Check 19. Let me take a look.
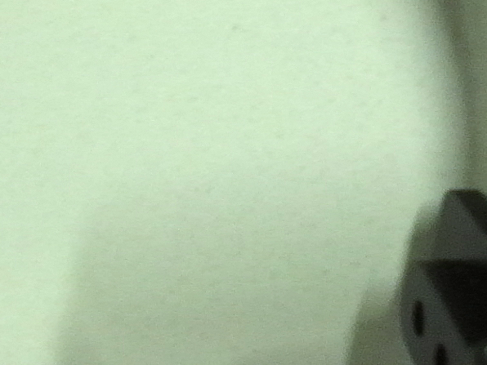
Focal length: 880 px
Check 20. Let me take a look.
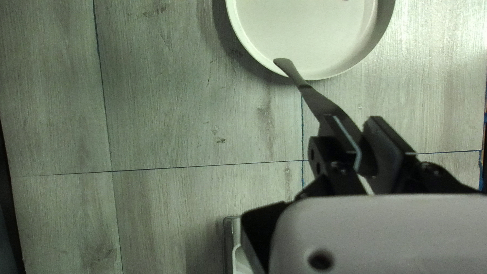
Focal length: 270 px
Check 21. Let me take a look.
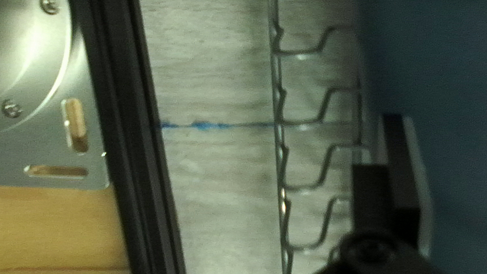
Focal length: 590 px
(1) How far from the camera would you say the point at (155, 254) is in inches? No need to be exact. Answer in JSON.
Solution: {"result_in": 13}
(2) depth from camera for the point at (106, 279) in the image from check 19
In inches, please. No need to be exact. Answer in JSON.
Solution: {"result_in": 8}
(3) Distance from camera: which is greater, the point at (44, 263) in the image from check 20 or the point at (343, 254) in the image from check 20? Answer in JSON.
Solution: {"result": "point at (44, 263) in the image from check 20"}
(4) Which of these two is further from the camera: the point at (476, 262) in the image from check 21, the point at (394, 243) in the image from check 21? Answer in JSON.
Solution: {"result": "point at (476, 262) in the image from check 21"}
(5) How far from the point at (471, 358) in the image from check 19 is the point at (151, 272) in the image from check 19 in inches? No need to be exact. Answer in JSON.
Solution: {"result_in": 4}
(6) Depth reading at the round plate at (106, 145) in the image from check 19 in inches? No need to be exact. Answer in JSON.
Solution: {"result_in": 7}
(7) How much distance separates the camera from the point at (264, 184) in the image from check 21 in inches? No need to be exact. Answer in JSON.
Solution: {"result_in": 12}
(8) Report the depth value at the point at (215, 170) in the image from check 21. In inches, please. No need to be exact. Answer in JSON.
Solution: {"result_in": 12}
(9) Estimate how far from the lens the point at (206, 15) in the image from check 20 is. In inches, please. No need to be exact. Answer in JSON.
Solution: {"result_in": 16}
